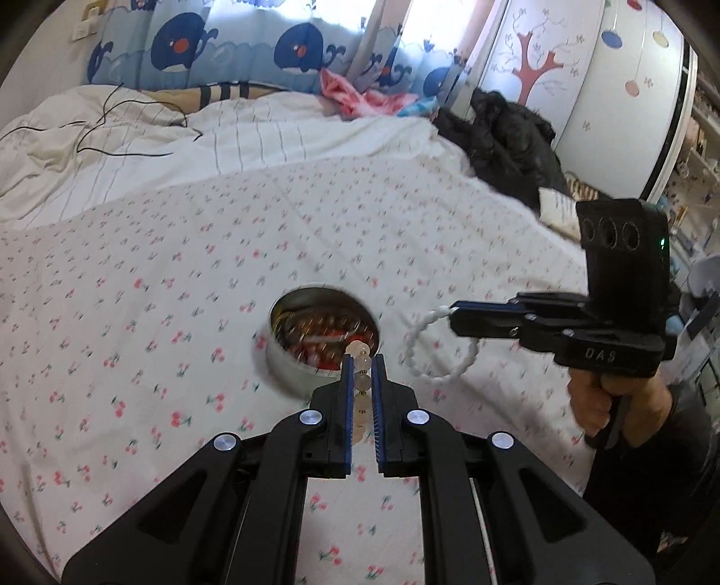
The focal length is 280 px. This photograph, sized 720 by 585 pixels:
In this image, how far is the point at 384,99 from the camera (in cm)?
101.9

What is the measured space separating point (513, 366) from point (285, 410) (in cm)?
25.9

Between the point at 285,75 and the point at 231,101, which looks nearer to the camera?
the point at 231,101

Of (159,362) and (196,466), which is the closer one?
(196,466)

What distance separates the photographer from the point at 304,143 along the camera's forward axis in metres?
0.612

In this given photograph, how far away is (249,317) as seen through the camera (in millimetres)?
263

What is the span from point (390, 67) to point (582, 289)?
117.5cm

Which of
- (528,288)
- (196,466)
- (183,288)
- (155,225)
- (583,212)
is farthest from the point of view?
(528,288)

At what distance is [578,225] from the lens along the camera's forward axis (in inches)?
26.59

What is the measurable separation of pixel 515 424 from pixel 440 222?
377mm

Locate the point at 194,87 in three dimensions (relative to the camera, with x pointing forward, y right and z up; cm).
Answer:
(62.8, -56.2, 70.7)

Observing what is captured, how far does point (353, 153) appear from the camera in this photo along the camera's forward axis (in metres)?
0.652

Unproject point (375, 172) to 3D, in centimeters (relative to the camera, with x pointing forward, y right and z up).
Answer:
(57.6, 3.8, 27.0)

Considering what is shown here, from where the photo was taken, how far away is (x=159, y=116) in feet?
1.771

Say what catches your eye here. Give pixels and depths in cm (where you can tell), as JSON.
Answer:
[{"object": "black jacket", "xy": [508, 134], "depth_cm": 76.0}, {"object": "rumpled striped duvet", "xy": [134, 134]}, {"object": "round metal tin", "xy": [288, 375], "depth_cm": 21.3}, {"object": "pale pink bead bracelet", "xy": [363, 383]}, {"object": "cherry-print sheet", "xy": [179, 293], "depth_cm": 25.2}, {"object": "white bracelet", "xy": [443, 346]}]

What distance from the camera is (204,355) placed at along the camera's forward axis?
21.5 cm

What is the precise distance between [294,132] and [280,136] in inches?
1.71

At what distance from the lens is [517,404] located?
0.249m
